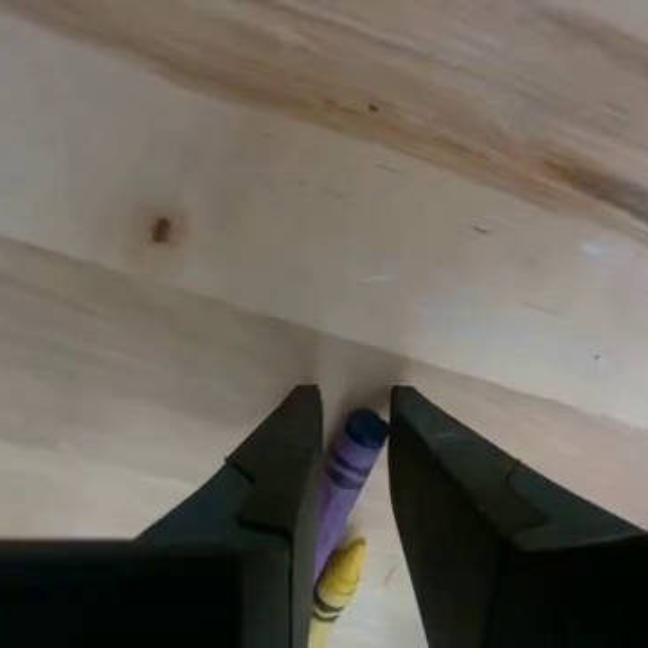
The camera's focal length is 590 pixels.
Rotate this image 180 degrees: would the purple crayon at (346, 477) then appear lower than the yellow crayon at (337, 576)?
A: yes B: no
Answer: A: yes
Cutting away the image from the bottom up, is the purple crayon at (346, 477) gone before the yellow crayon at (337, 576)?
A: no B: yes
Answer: A: no
